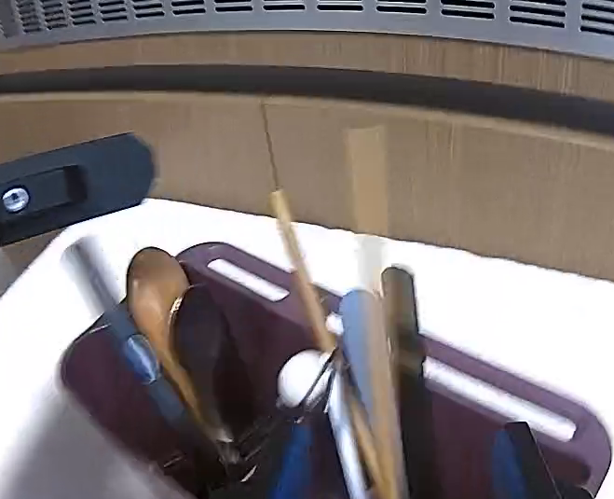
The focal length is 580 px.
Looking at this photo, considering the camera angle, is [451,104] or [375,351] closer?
[375,351]

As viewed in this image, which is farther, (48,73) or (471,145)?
(48,73)

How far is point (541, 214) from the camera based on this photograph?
334mm

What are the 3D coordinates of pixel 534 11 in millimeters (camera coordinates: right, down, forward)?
(113, -125, 262)

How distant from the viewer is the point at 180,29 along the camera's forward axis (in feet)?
1.231

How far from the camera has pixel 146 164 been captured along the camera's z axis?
0.483 feet

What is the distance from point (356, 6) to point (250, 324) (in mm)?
192

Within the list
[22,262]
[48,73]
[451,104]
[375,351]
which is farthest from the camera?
[22,262]

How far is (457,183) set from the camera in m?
0.353

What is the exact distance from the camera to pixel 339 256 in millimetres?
394

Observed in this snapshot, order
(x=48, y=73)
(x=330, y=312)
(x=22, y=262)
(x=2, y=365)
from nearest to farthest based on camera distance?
(x=330, y=312) < (x=2, y=365) < (x=48, y=73) < (x=22, y=262)

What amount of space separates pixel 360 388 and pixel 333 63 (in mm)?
222

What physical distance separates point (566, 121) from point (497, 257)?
4.30 inches

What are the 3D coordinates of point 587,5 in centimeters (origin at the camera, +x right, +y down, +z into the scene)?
(13.6, -12.6, 24.5)

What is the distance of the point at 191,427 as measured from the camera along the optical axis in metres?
0.226

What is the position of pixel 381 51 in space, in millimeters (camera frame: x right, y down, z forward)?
(41, -116, 320)

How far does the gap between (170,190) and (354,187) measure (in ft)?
0.597

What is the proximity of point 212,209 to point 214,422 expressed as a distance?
25.9 centimetres

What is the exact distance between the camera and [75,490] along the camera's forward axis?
0.281m

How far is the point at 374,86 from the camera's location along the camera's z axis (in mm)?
350

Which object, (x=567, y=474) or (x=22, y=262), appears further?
(x=22, y=262)

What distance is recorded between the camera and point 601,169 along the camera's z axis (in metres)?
0.296

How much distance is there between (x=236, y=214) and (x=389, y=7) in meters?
0.211
